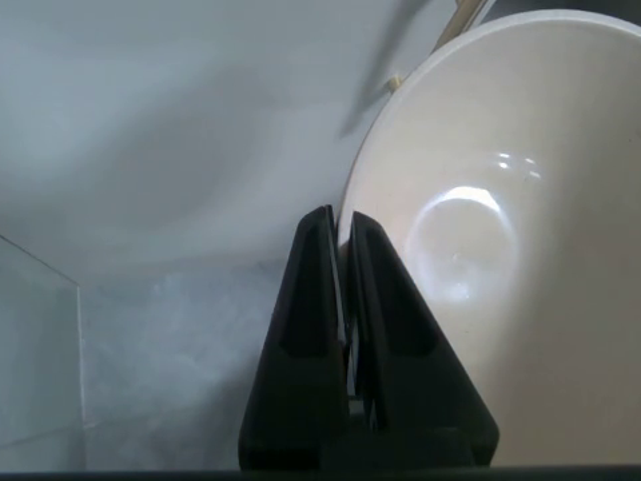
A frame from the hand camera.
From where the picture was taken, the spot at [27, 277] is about 0.539 m away.
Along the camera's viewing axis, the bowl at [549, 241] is 0.193 m out.
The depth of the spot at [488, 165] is 0.184 m.
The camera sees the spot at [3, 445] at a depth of 0.466 m.
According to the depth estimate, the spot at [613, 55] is 0.147 m from the camera.
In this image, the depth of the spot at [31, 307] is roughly 0.553 m.
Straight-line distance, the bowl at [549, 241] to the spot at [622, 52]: 0.078 m.
